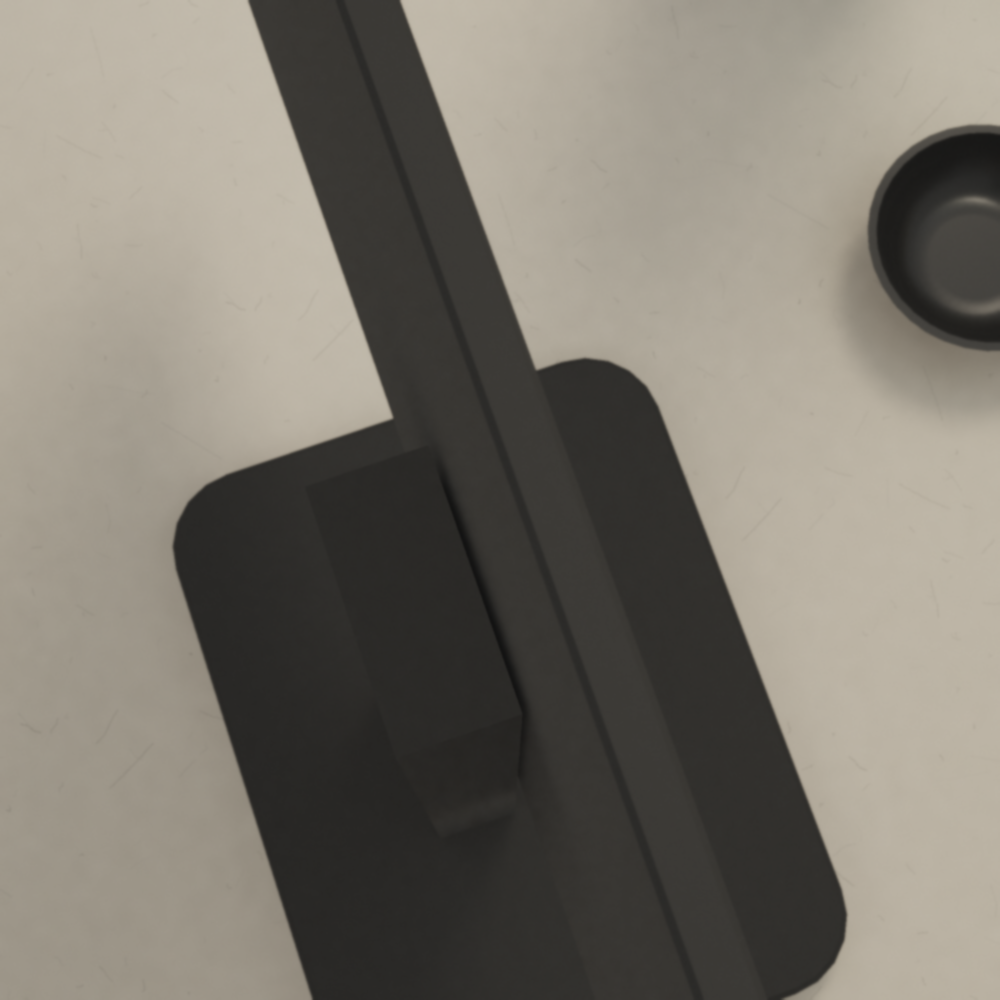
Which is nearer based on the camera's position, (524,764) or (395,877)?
(524,764)

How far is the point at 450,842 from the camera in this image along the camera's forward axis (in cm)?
63.1

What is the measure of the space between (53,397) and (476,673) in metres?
0.34

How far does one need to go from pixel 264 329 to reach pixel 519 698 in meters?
0.32

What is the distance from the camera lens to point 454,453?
13.07 inches

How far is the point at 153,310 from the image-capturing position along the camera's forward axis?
681 millimetres

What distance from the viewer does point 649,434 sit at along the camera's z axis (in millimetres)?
660

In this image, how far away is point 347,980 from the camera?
2.038 ft

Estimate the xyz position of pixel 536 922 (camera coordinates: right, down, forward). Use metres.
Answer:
(0.012, 0.134, 0.625)

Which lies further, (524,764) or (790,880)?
(790,880)

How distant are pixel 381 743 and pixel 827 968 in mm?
158

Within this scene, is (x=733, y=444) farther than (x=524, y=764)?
Yes

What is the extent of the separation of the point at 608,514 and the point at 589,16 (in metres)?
0.18

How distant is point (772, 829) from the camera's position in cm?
63.1

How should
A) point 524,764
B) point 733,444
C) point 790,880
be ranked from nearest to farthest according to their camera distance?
point 524,764 < point 790,880 < point 733,444

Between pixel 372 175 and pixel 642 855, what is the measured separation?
0.392ft

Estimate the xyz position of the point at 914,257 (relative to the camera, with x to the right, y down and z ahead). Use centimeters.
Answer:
(14.3, -8.4, 68.0)

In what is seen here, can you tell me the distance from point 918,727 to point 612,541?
0.385 feet

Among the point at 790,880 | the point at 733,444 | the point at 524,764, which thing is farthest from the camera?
the point at 733,444

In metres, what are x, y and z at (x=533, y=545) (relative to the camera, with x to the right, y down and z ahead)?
(0.004, 0.006, 0.240)

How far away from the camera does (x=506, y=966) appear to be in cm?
62.2

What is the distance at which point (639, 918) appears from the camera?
271mm

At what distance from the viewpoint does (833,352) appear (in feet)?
2.22
